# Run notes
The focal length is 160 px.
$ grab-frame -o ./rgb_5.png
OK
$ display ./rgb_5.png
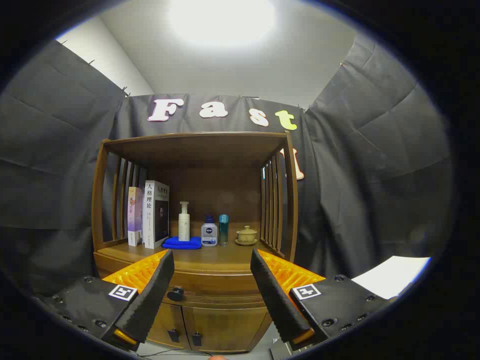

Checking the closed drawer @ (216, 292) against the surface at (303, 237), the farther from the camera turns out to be the surface at (303, 237).
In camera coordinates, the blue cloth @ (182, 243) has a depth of 49.9 centimeters.
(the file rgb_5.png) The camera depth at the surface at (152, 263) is 10.3 centimeters.
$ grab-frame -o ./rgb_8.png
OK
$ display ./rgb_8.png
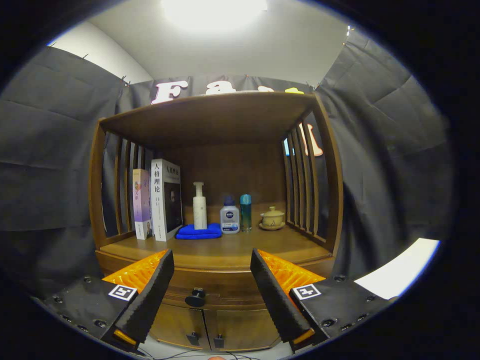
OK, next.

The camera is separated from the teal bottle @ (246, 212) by 51.4 centimeters.
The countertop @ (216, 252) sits 33.3 centimeters from the camera.
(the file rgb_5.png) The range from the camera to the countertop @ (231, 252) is 48.8 centimeters.
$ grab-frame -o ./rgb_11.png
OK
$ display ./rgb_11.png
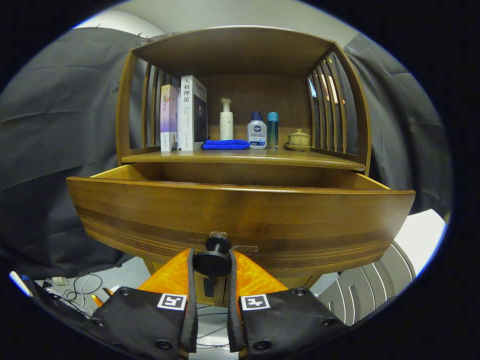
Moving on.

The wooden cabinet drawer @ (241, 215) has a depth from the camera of 15.7 centimeters.
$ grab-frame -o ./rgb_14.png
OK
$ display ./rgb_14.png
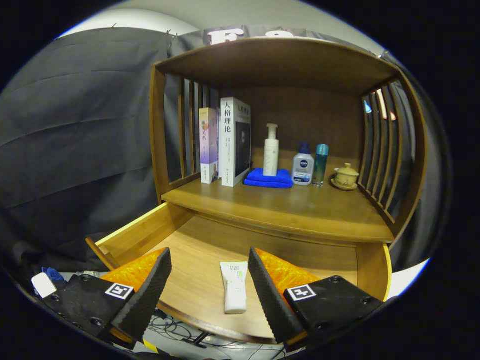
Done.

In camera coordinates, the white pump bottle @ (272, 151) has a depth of 47.7 centimeters.
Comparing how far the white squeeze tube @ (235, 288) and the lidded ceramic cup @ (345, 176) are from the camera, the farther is the lidded ceramic cup.
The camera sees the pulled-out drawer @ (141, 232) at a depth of 28.7 centimeters.
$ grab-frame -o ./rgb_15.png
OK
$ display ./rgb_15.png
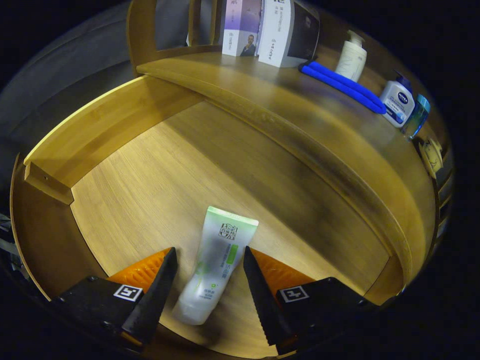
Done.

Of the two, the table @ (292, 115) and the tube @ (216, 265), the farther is the tube.
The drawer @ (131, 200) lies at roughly 16.2 centimeters from the camera.
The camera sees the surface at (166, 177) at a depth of 18.6 centimeters.
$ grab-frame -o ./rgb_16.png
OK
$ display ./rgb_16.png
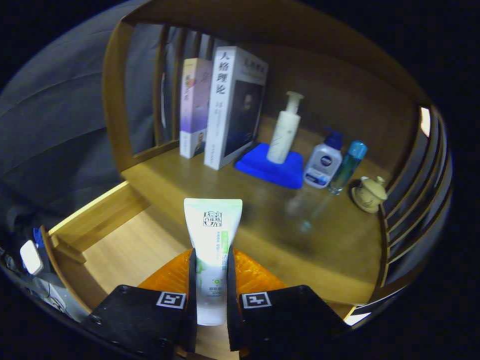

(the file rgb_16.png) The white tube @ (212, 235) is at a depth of 12.8 centimeters.
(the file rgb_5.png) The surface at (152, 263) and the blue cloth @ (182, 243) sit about 44.9 centimeters from each other.
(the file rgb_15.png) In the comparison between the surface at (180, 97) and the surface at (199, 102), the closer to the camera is the surface at (180, 97).
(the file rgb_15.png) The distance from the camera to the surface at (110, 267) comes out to 11.3 centimeters.
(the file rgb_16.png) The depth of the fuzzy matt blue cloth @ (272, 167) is 31.5 centimeters.
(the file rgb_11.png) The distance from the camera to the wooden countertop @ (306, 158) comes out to 30.3 centimeters.
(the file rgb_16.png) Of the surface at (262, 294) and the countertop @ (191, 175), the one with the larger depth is the countertop @ (191, 175).
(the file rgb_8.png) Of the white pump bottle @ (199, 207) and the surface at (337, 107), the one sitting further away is the surface at (337, 107).
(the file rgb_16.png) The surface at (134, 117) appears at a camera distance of 63.4 centimeters.
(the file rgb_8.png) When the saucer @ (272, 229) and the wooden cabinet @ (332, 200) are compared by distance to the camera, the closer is the wooden cabinet.
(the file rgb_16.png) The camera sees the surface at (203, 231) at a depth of 13.0 centimeters.
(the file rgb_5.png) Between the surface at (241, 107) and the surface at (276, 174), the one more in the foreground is the surface at (276, 174).
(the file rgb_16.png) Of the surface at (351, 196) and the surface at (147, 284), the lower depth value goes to the surface at (147, 284).
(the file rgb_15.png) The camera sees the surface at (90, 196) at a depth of 15.0 centimeters.
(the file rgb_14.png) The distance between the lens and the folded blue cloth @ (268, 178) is 44.5 centimeters.
